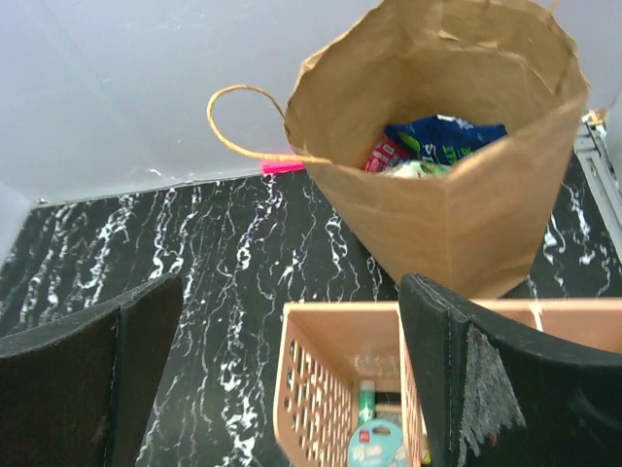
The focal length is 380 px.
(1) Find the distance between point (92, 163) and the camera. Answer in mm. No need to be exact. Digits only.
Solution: 775
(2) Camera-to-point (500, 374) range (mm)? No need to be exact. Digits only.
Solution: 74
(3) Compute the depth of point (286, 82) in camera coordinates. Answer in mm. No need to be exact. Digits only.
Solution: 596
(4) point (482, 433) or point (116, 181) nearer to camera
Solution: point (482, 433)
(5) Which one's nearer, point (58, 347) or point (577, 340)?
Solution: point (58, 347)
